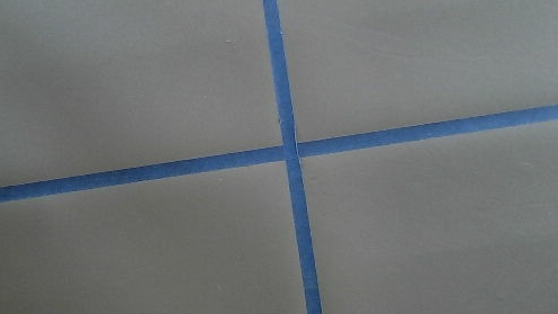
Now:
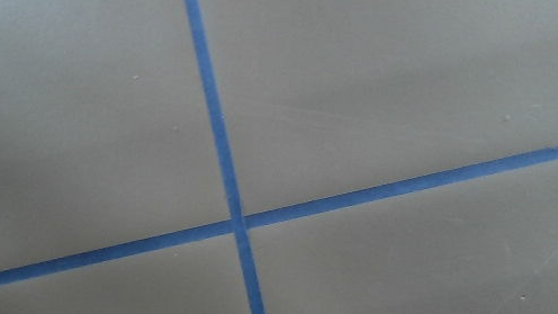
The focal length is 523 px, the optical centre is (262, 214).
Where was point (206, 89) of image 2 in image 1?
[266, 0]
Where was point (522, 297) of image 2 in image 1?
out of view
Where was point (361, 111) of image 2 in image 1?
[434, 38]
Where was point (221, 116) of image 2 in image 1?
[280, 31]
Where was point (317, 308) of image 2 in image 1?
[369, 248]
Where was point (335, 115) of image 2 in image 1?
[406, 39]
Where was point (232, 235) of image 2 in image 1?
[283, 163]
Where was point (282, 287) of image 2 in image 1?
[333, 223]
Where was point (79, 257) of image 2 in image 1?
[115, 174]
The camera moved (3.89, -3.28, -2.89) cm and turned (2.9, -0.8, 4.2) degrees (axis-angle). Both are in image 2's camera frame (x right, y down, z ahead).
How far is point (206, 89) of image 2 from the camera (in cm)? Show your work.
Same point in image 1: (266, 0)
Lens distortion: small
Without the rotation = (266, 0) rotated by (-2.9, 0.8, -4.2) degrees = (259, 30)
Shift in y = 30 − 89 = -59 px
Pixels from centre = 30 − 214 = -184 px
Depth = (focal length × move down − pixels from centre × move ahead) ÷ shift = (523 × (-3.28) − (-184) × (-2.89)) ÷ (-59) = (-1715.44 − 531.76) ÷ (-59) = -2247.2 ÷ (-59) = 38.1 cm
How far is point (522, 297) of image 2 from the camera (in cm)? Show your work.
Same point in image 1: out of view, so can't triangulate
Estimated depth ≈ 37.7 cm
